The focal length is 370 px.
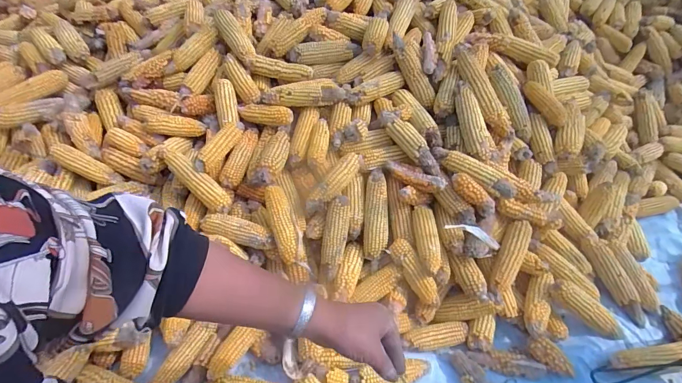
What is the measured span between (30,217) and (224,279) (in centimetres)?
17.0

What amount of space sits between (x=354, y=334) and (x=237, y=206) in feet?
1.60

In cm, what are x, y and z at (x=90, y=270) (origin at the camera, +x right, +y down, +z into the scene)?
(-17.7, 5.6, 26.0)

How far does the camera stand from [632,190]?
0.98 metres

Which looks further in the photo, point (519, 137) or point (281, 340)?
point (519, 137)

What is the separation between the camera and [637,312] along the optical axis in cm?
78.2

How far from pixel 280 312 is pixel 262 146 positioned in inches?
20.61

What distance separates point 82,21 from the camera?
3.277ft

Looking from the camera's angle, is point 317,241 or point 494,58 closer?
point 317,241

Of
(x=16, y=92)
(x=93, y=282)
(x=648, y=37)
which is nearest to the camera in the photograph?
(x=93, y=282)

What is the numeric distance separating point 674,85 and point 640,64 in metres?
0.13

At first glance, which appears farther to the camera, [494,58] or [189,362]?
[494,58]

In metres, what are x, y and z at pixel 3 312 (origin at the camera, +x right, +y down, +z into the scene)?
(-0.155, 0.056, 0.169)

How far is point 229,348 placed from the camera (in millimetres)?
682

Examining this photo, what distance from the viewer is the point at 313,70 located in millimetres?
928

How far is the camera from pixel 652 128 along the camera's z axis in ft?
3.95

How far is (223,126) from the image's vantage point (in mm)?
812

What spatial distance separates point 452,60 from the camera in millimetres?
921

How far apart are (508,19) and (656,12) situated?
0.78 metres

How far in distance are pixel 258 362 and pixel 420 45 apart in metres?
0.83

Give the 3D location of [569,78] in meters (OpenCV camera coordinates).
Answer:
(0.651, -0.323, 1.048)

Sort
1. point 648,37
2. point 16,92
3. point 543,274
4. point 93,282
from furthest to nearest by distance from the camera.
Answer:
1. point 648,37
2. point 16,92
3. point 543,274
4. point 93,282

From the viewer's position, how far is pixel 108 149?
0.83 m
